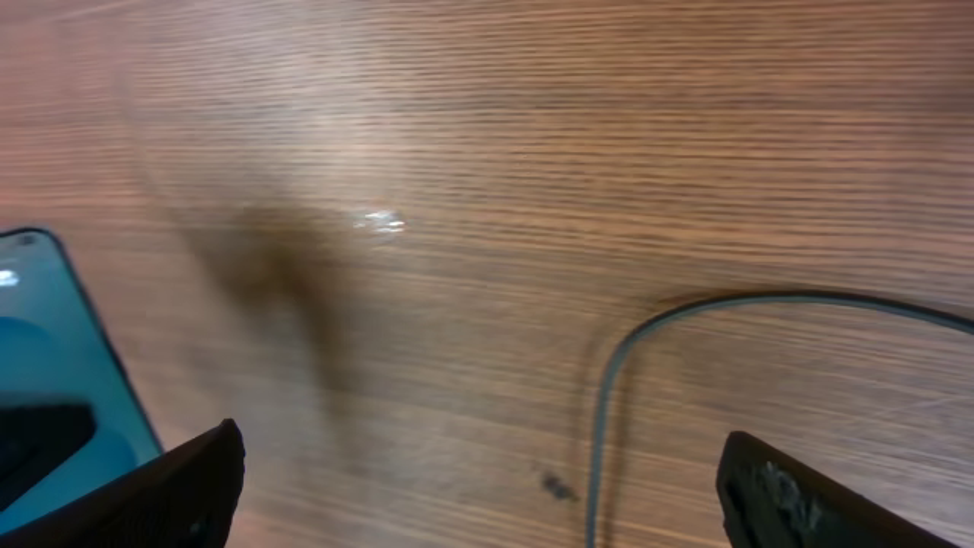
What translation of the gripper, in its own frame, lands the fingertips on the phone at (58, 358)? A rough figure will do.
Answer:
left 16cm, down 3cm, forward 8cm
